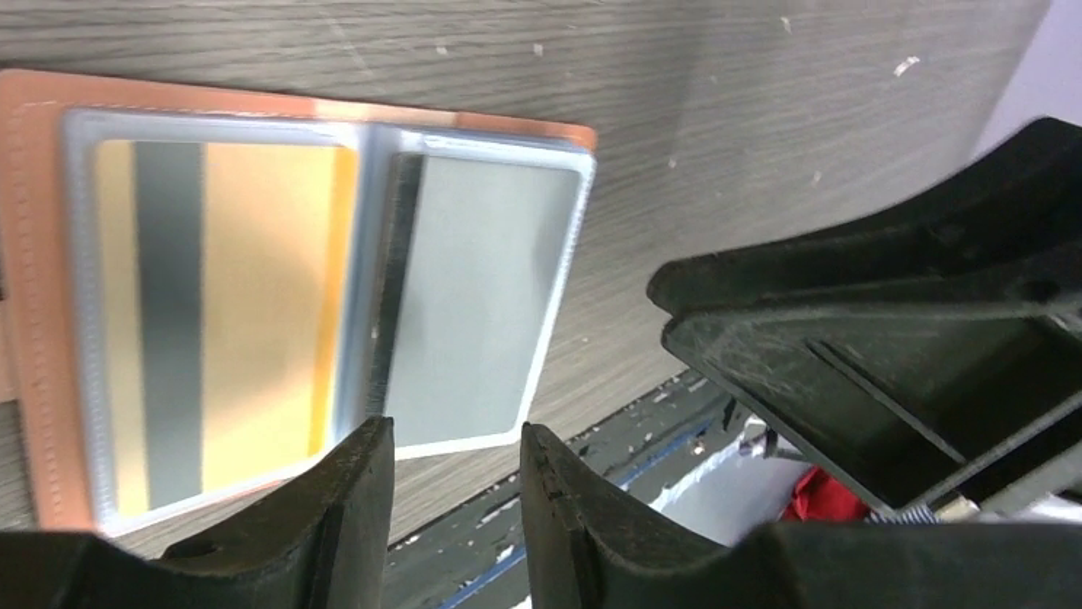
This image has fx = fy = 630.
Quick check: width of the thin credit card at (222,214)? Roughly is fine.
53 millimeters
